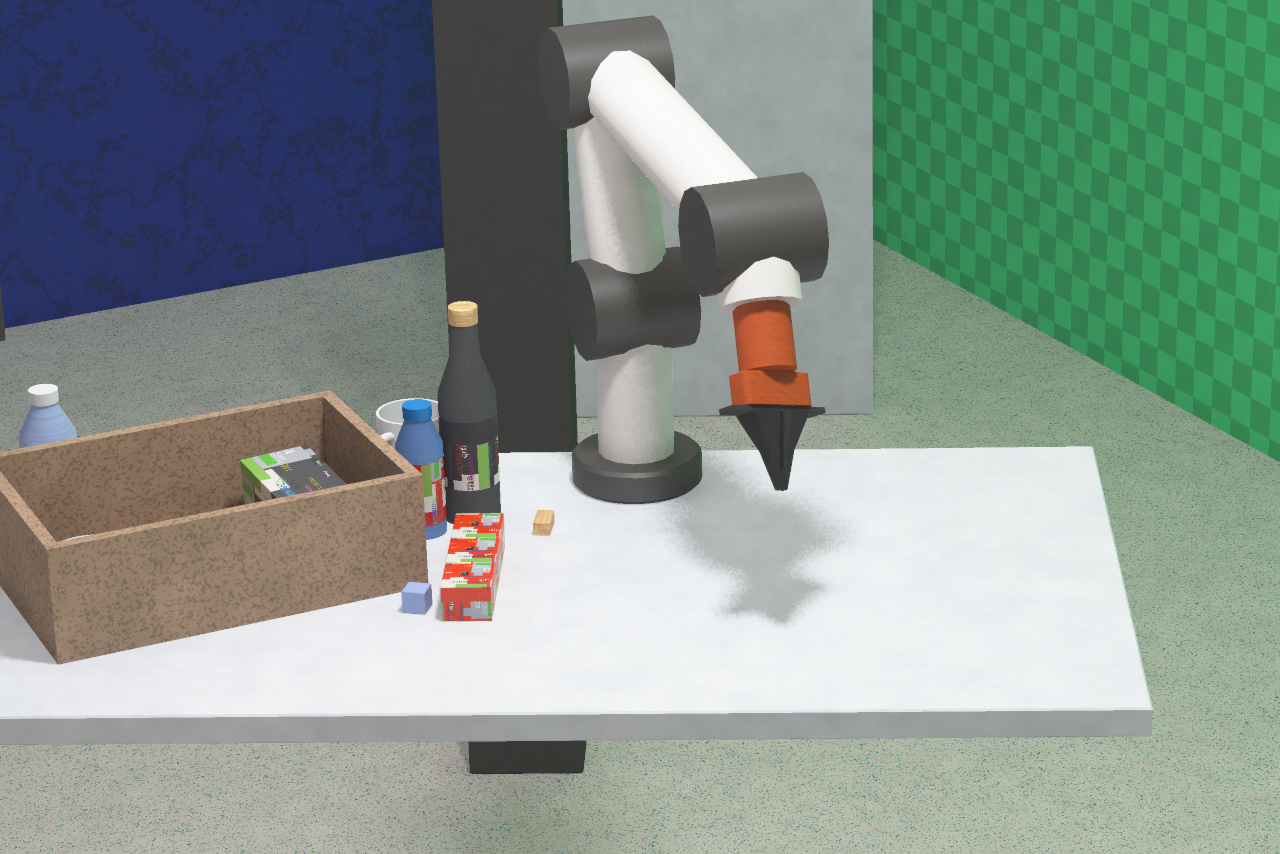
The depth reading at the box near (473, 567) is 11.3 feet.
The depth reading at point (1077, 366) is 21.8 feet.
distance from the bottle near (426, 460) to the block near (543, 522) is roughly 0.5 feet
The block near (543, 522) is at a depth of 11.8 feet.
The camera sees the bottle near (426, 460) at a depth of 11.7 feet.
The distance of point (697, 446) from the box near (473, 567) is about 1.2 feet.
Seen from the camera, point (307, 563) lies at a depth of 11.2 feet.
